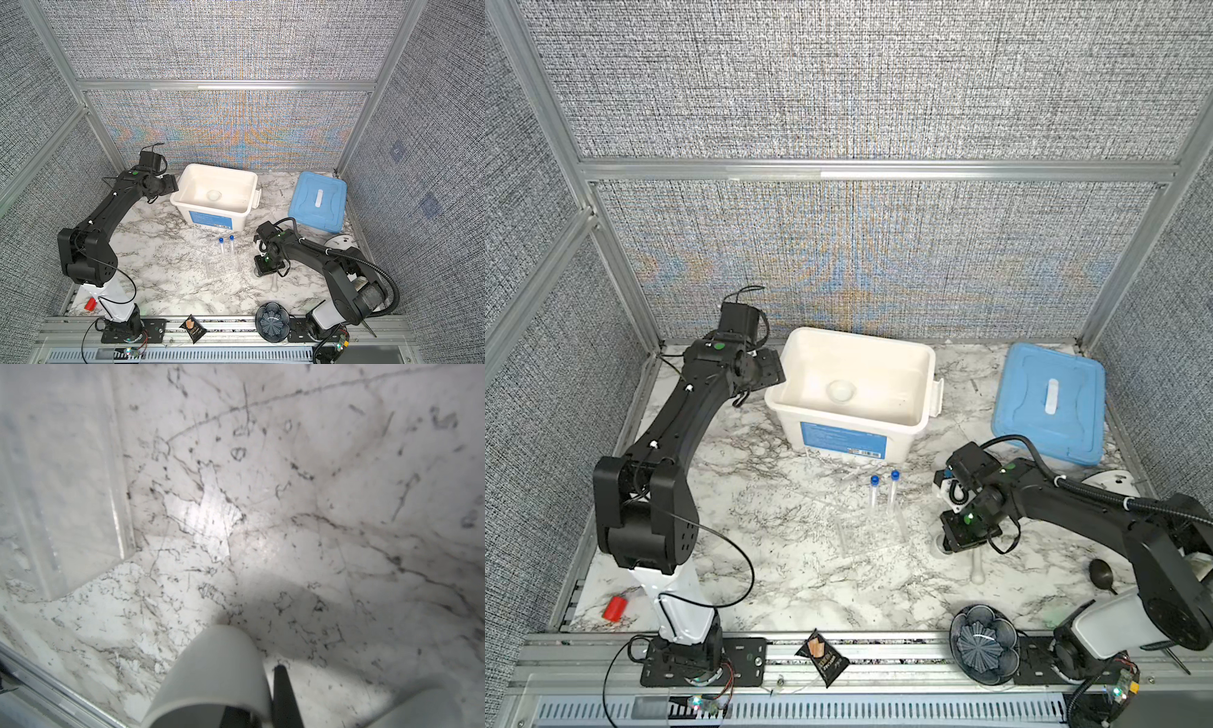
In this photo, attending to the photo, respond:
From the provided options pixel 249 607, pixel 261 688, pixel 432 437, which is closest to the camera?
pixel 432 437

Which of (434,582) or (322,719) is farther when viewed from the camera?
(322,719)

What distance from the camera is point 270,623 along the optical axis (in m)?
0.100

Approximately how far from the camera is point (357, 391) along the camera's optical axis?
0.198ft

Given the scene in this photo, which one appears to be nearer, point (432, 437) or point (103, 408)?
point (432, 437)

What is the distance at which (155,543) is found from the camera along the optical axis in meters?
0.108

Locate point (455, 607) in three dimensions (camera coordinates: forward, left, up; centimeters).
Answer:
(6.9, -6.9, -1.9)

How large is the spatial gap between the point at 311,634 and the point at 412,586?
42 millimetres

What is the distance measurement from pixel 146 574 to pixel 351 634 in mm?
96

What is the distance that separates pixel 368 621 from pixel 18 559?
0.657ft

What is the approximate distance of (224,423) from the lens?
7.7 centimetres

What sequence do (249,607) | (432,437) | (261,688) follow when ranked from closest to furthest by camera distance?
(432,437) < (261,688) < (249,607)

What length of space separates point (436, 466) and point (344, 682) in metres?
0.085

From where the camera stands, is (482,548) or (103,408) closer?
(482,548)

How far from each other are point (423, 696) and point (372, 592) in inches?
1.75

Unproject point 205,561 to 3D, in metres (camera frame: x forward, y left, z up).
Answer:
(0.101, 0.015, -0.006)

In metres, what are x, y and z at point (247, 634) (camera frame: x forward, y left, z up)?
(0.106, -0.003, -0.038)

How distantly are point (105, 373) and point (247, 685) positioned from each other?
0.113 m

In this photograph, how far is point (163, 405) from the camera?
8.3 cm

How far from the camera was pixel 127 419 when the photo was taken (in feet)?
0.297

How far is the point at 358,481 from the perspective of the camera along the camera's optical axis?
6.8 centimetres

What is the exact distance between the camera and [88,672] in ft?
0.586

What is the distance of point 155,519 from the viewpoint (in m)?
0.103
